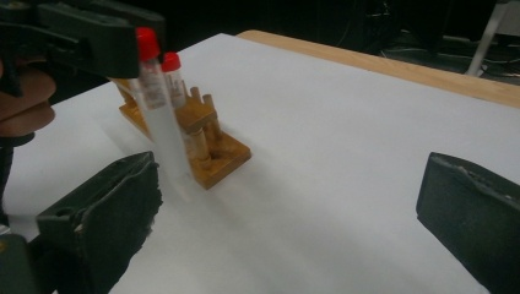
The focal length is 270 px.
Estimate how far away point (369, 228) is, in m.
0.230
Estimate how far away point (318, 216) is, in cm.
24.6
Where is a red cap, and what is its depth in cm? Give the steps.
Location: (146, 39)
Endpoints: (146, 27), (150, 58)
Size in pixels = sqrt((150 - 146)**2 + (58 - 27)**2) = 31 px
Actual size ~ 1.5 cm
Distance = focal length * actual size / size in pixels = 270 * 1.5 / 31 = 13.1 cm
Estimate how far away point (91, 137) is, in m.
0.391
